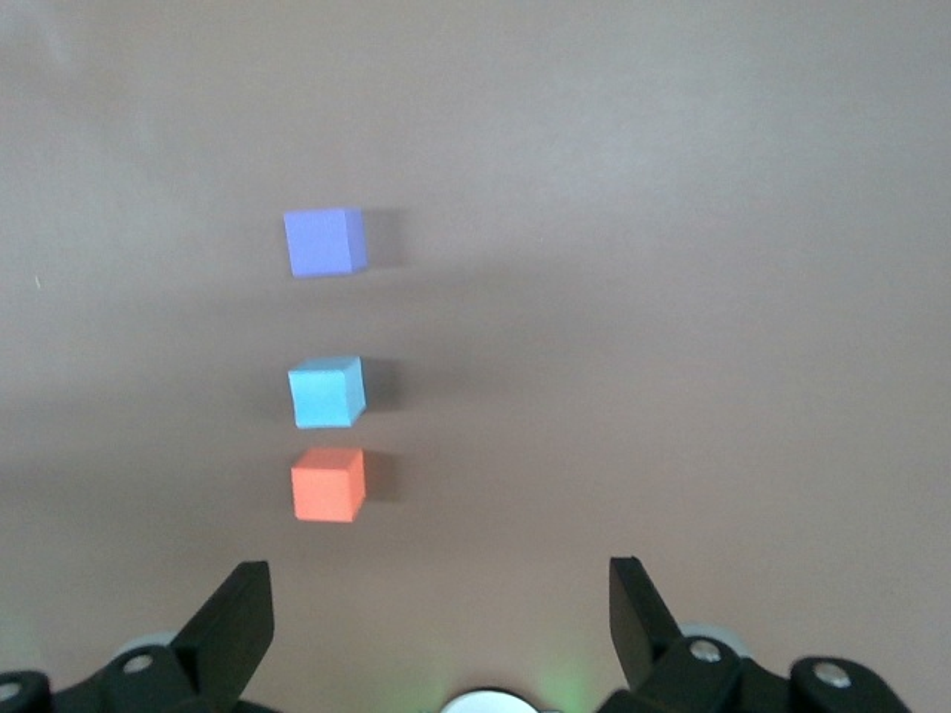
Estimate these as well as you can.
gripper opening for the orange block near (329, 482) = 0.08 m
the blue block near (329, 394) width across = 0.07 m
